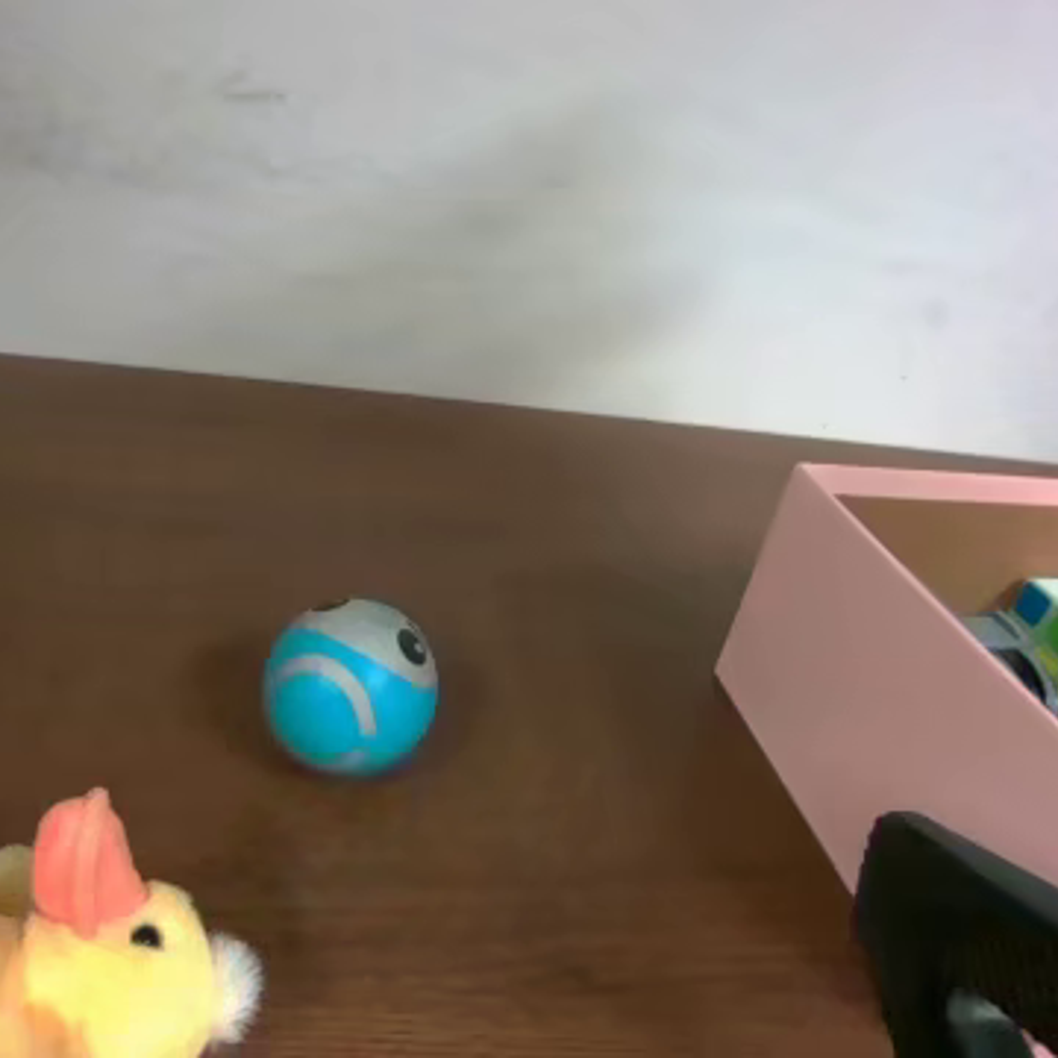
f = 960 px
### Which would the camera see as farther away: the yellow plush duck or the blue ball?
The blue ball.

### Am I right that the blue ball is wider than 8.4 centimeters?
Nope.

